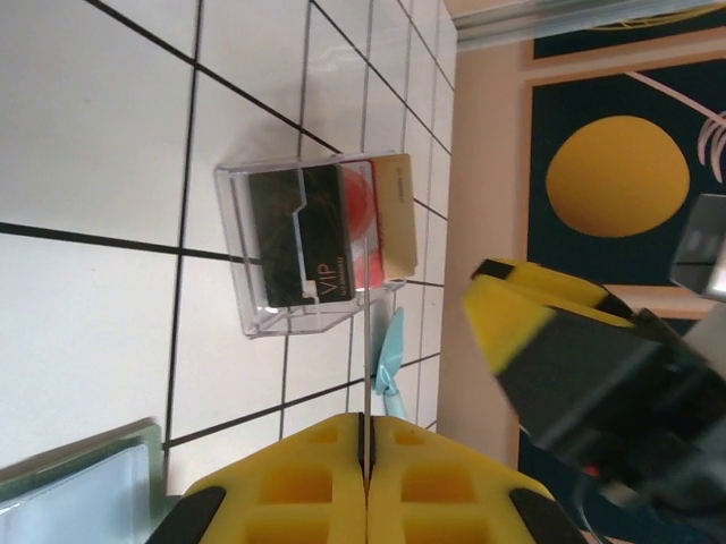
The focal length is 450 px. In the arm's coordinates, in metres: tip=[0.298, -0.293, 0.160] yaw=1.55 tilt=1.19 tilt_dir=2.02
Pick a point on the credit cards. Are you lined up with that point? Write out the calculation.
Credit cards: pixel (297, 237)
Going straight down, the gripper lands: left of the picture
Error right in the picture ≈ 0.141 m
Error up in the picture ≈ 0.051 m
Picture right, in the arm's axes = (cos(yaw), sin(yaw)) = (cos(1.55), sin(1.55)) = (0.021, 1.000)
Picture up, in the arm's axes = (-sin(yaw), cos(yaw)) = (-1.000, 0.021)
Move = error right * picture right + error up * picture up = 0.141 * (0.021, 1.000) + 0.051 * (-1.000, 0.021) = (-0.048, 0.142) m
Goal = tip + move = (0.298, -0.293) + (-0.048, 0.142) = (0.250, -0.151) m
Length of the move = sqrt((-0.048)^2 + 0.142^2) = 0.150 m
Lined up (within 0.02 m)? 0.150 >= 0.02, so no
